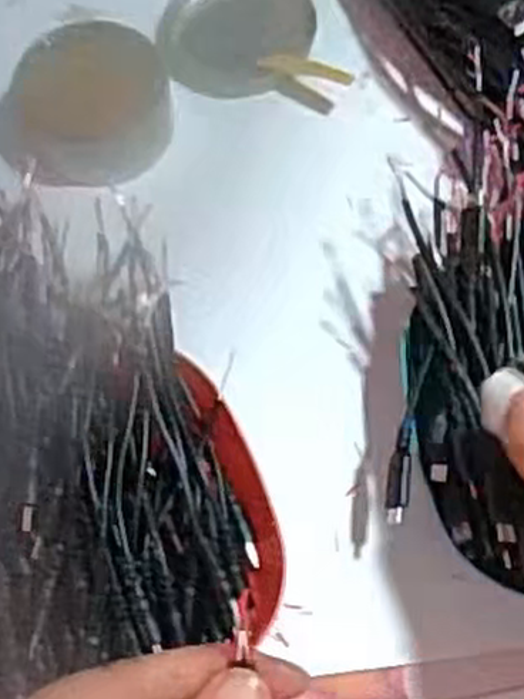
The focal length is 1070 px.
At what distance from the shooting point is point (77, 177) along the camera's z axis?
1.500 ft

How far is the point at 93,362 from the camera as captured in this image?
0.375m

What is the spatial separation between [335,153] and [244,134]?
0.040 m

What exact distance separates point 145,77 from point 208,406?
17.2 cm

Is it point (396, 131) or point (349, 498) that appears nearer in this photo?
point (349, 498)

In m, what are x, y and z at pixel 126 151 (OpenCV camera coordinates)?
(-0.057, -0.083, 0.467)

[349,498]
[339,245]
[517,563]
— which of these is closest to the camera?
[517,563]

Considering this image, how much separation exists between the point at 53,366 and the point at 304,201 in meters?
0.145

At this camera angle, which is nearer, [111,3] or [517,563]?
[517,563]

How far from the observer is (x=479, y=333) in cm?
38.1

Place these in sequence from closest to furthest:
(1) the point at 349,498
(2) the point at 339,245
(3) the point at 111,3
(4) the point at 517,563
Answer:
(4) the point at 517,563 < (1) the point at 349,498 < (2) the point at 339,245 < (3) the point at 111,3

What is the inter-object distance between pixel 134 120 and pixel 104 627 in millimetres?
228

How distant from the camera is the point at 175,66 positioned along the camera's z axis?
48.4 cm

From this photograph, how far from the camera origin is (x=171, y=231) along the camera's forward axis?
0.452m

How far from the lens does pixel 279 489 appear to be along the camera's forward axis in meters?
0.404

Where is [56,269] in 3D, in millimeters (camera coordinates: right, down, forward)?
(-74, -28, 393)

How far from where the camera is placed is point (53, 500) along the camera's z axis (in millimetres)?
357

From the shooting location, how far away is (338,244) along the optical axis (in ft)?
1.489

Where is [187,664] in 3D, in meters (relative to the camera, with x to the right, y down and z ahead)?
(-0.019, 0.078, 0.257)

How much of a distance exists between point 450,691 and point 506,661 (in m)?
0.023

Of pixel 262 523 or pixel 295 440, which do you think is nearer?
pixel 262 523

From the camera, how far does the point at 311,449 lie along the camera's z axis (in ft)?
1.351
